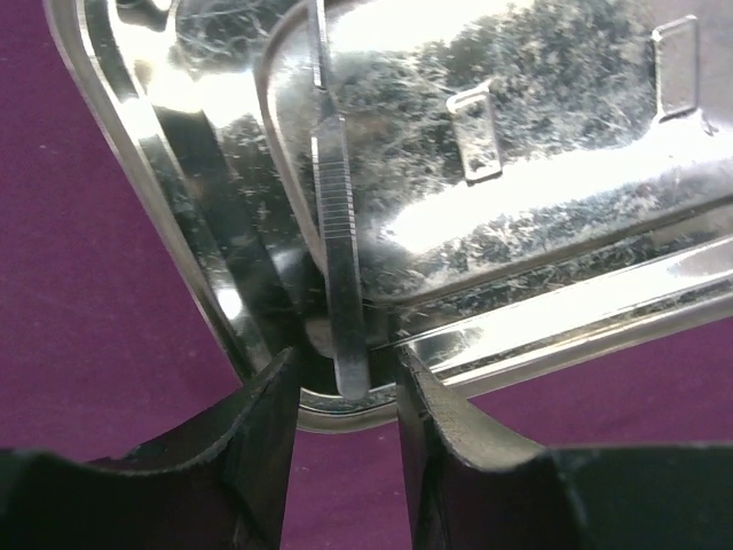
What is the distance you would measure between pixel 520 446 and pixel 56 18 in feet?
0.462

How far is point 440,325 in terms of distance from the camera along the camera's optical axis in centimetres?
15.6

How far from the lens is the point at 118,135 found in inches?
4.74

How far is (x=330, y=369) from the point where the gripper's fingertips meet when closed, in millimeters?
15

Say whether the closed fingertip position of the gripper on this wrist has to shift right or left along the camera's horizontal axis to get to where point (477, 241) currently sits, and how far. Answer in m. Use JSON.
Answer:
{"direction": "right", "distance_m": 0.041}

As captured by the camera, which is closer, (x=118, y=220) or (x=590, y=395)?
(x=118, y=220)

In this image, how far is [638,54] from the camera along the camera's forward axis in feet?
0.408

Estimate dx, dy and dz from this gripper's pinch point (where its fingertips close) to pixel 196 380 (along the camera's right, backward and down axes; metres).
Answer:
(-0.055, -0.009, 0.012)

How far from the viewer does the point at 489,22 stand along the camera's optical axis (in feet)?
0.388

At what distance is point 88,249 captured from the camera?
5.32 inches

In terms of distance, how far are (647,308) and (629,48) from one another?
0.086 m

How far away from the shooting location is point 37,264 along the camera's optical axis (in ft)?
0.446

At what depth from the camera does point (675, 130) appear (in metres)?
0.134

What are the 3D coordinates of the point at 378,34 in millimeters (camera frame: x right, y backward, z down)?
(1, -118, -65)

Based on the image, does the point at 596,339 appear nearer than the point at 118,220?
No

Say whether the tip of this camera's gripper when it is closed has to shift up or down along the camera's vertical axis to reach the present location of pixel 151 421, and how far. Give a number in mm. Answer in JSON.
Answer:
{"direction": "down", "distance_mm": 28}

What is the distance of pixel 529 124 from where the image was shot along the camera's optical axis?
0.130 metres

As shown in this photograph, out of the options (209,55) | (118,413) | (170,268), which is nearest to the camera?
(209,55)

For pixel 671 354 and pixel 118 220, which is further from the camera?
pixel 671 354

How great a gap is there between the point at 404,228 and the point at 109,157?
0.288 feet

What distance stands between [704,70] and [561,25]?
4.6 centimetres

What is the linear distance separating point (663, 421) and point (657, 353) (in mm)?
36

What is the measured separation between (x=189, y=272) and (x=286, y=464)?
64 millimetres

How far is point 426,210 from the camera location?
138mm

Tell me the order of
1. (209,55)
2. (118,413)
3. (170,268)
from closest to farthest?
1. (209,55)
2. (170,268)
3. (118,413)

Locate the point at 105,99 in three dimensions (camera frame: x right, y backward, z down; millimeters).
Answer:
(-71, -117, -48)

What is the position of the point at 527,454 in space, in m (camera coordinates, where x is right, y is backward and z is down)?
(0.023, -0.066, 0.026)
